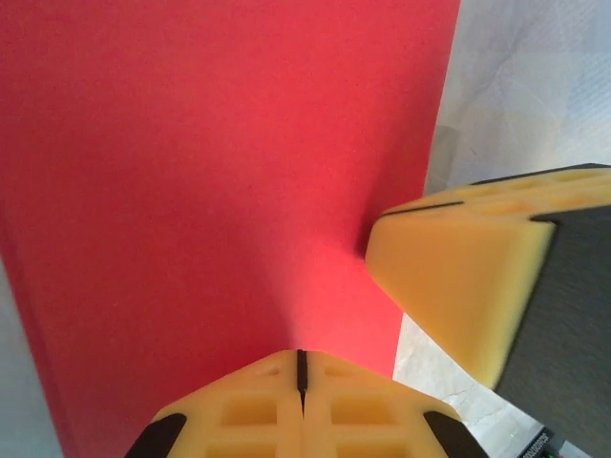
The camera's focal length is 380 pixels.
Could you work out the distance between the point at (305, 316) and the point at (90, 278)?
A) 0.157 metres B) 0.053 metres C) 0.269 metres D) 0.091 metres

B

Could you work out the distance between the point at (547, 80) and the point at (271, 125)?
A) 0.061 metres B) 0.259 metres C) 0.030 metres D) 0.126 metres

D

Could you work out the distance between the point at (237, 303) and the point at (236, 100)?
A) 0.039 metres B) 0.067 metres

A

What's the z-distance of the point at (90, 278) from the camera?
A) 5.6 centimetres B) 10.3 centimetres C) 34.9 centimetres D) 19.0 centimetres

A

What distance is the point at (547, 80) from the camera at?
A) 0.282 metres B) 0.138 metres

B

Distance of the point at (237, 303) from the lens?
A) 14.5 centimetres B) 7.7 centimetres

B

